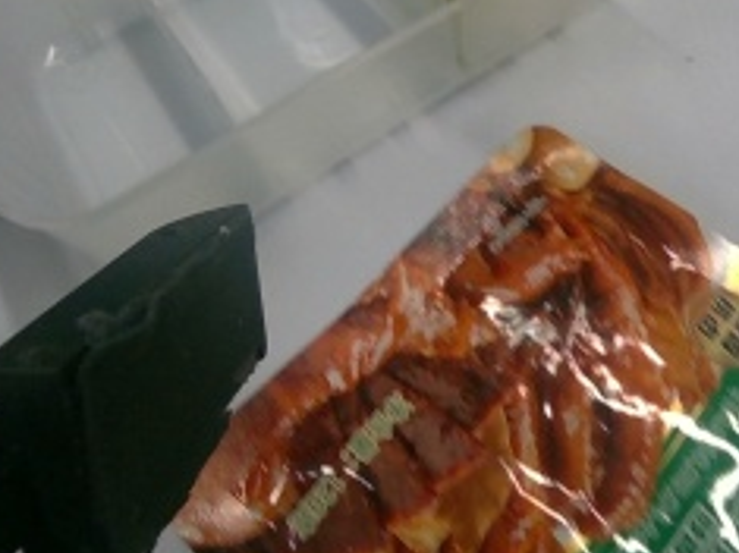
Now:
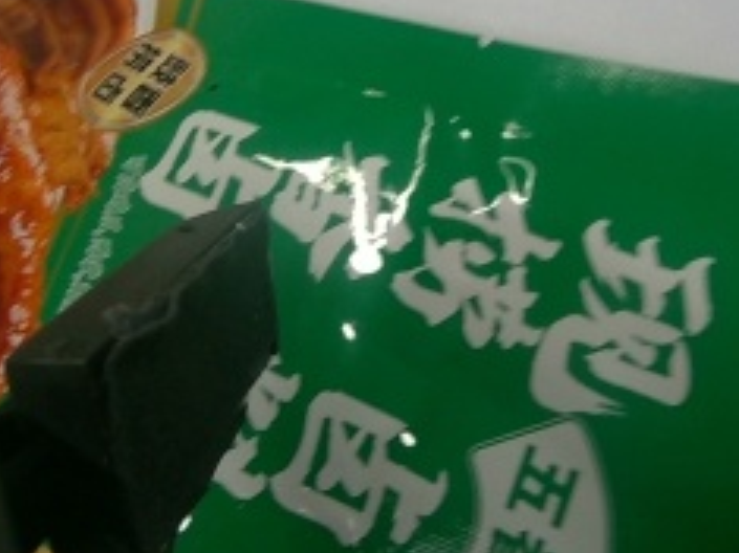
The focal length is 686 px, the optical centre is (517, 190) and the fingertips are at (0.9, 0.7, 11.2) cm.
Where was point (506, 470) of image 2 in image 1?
out of view
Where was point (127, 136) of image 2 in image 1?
[729, 370]
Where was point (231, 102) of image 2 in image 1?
out of view
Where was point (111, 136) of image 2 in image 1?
[717, 366]
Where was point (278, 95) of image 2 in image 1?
out of view
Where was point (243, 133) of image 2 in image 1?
out of view
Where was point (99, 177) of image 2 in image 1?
[708, 393]
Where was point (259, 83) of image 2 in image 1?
out of view
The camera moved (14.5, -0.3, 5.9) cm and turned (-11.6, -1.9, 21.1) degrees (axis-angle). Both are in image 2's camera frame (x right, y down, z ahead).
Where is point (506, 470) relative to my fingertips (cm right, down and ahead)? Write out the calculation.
Same point in image 1: out of view, so can't triangulate
Depth by eye ≈ 9.7 cm
Right of the camera = (x − centre x) × depth ÷ focal length = (506 − 517) × 9.7 ÷ 686 = -0.2 cm
Down from the camera = (y − centre y) × depth ÷ focal length = (470 − 190) × 9.7 ÷ 686 = 4.0 cm
Offset = (right, down, depth) − fingertips = (-0.2, 4.0, 9.7) − (0.9, 0.7, 11.2) = (-1.1, 3.3, -1.5) cm
Between the fingers? no
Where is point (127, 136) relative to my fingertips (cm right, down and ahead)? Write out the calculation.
Same point in image 1: (729, 370)
Lens distortion: small
Without the rotation = (729, 370) rotated by (11.6, 1.9, -21.1) degrees = (774, 141)
Disparity in x = 774 − 127 = 647 px
Pixels from centre = 774 − 517 = 257 px
Depth = (focal length × move right − pixels from centre × move ahead) ÷ disparity = (686 × 14.5 − 257 × 5.9) ÷ 647 = (9947 − 1516.3) ÷ 647 = 8430.7 ÷ 647 = 13.0 cm
Right of the camera = (x − centre x) × depth ÷ focal length = (127 − 517) × 13.0 ÷ 686 = -7.4 cm
Down from the camera = (y − centre y) × depth ÷ focal length = (136 − 190) × 13.0 ÷ 686 = -1.0 cm
Offset = (right, down, depth) − fingertips = (-7.4, -1.0, 13.0) − (0.9, 0.7, 11.2) = (-8.3, -1.7, 1.8) cm
Between the fingers? no
